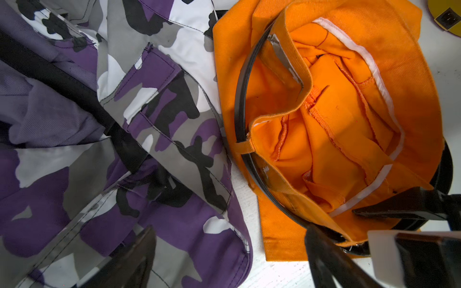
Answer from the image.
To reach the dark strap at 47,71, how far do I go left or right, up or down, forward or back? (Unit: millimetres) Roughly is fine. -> 244 millimetres left, then 68 millimetres up, then 171 millimetres forward
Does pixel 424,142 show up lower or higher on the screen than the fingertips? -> higher
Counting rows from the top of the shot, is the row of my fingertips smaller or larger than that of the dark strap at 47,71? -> larger
